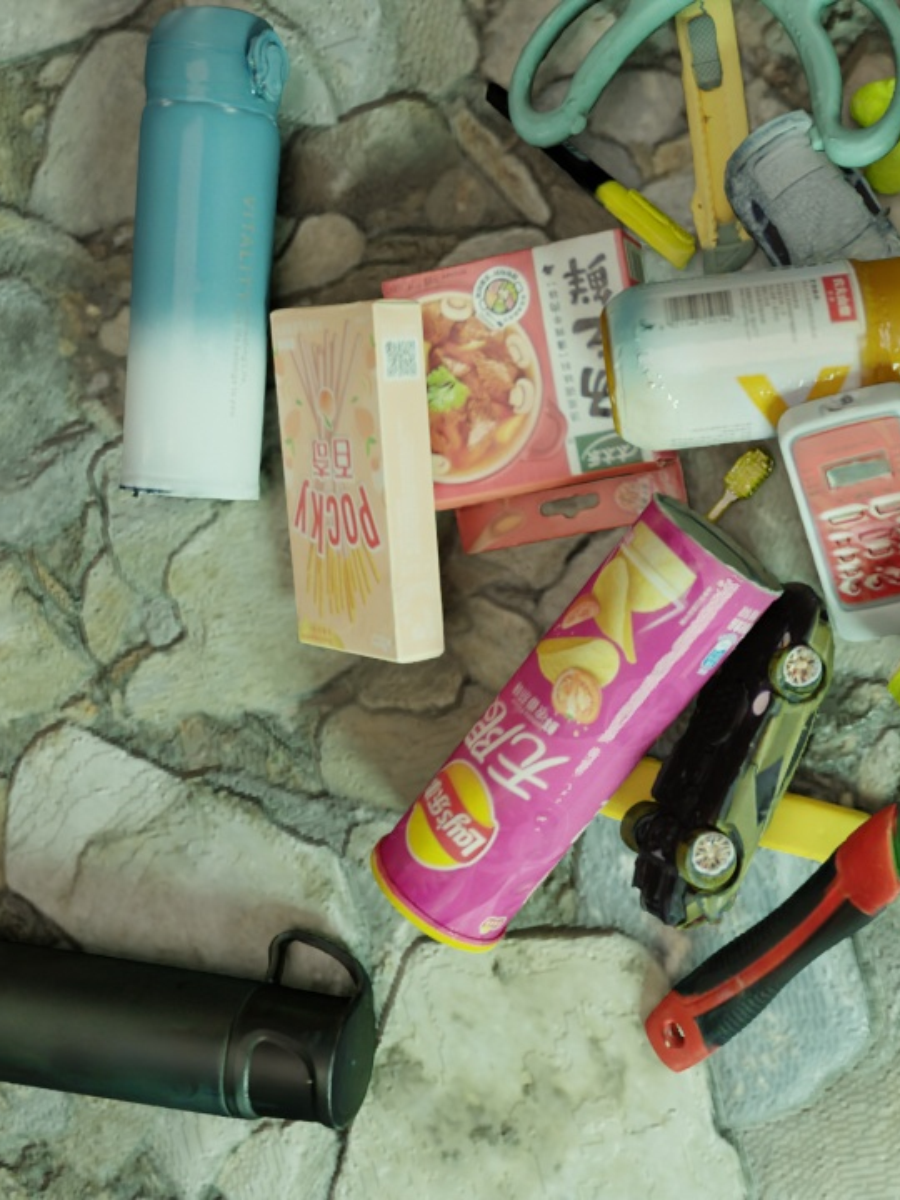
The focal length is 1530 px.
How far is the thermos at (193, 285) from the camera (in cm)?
70.4
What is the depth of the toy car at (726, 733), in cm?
65.9
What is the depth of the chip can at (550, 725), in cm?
66.8
